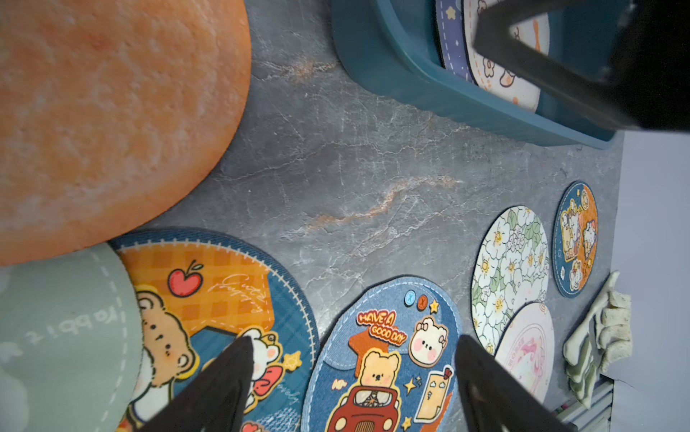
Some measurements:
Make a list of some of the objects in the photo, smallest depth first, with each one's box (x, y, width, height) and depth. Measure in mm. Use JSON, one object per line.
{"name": "blue cartoon bear coaster", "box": [111, 229, 208, 203], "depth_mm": 143}
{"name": "blue cartoon bear coaster", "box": [301, 277, 160, 155], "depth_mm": 216}
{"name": "white floral coaster", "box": [472, 206, 78, 149], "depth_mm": 304}
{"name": "white cartoon coaster", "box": [496, 303, 59, 100], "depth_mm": 328}

